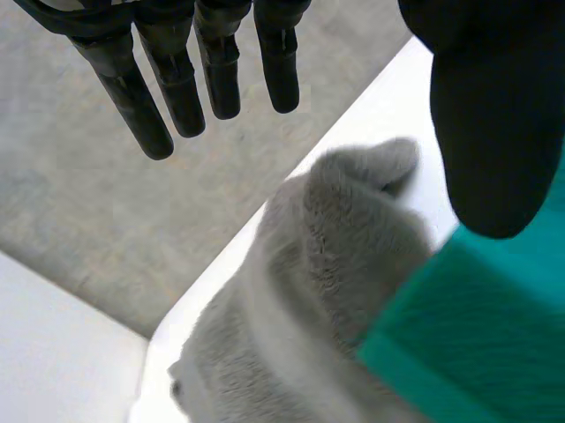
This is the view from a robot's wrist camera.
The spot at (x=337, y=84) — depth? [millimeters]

It's 583 mm away.

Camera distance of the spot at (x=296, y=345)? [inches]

Around 7.3 in.

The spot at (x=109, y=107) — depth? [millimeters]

Close to 503 mm.

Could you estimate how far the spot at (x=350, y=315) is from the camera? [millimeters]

It's about 171 mm away.

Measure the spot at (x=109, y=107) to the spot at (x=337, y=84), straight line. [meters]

I get 0.361 m.

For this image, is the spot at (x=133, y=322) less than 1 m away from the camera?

Yes

